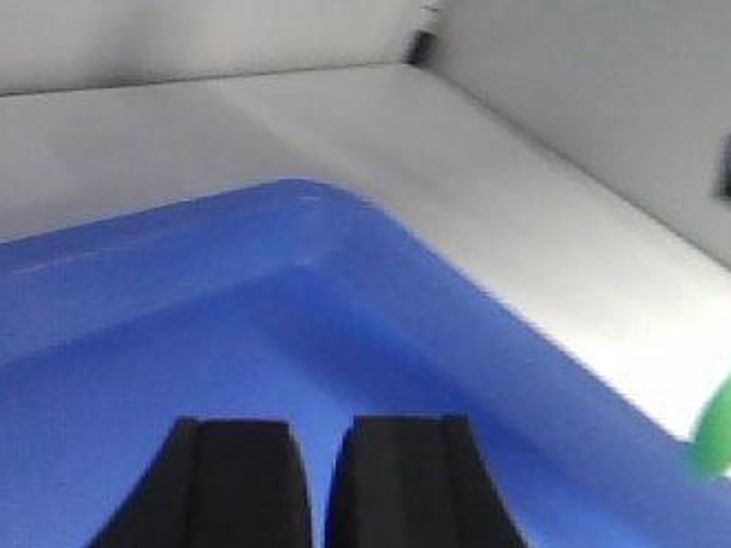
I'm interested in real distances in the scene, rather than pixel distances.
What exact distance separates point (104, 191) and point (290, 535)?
0.39 meters

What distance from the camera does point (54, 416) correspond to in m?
0.34

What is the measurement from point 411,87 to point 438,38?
0.05m

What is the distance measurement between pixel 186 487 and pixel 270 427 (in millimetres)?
16

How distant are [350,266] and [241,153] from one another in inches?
4.86

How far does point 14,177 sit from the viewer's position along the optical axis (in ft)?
1.46

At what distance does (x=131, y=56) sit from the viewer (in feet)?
1.84

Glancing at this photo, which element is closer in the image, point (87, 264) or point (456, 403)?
point (87, 264)

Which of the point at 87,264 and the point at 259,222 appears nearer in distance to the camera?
the point at 87,264

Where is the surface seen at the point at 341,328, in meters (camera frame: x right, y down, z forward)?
(-0.010, 0.022, 0.442)

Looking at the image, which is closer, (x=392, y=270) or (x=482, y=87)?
(x=392, y=270)

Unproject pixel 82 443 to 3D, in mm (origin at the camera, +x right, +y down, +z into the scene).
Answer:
(-86, 51, 333)

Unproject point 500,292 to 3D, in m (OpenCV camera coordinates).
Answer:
(0.065, 0.009, 0.535)

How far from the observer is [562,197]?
67.0 centimetres

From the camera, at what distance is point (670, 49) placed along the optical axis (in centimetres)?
65.9

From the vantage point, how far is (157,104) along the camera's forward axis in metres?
0.55

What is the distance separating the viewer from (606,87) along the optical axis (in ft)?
2.26

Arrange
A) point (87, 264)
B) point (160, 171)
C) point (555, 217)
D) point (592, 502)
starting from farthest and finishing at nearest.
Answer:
point (555, 217) → point (160, 171) → point (592, 502) → point (87, 264)

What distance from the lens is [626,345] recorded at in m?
0.54

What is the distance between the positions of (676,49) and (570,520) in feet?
1.18

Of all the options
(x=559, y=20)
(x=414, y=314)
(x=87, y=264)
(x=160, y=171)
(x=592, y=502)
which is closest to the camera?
(x=87, y=264)

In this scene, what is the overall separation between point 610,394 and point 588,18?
0.35 metres

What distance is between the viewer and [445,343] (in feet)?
1.43
